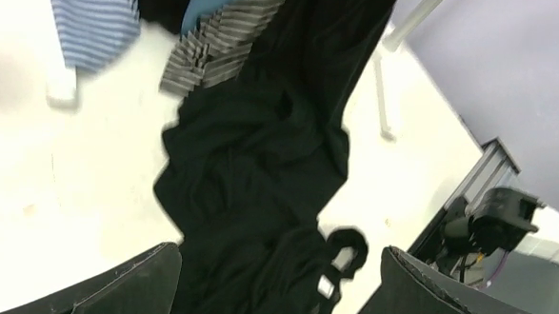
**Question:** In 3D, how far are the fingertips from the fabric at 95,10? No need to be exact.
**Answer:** Roughly 17 inches.

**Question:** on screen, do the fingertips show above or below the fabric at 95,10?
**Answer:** Below.

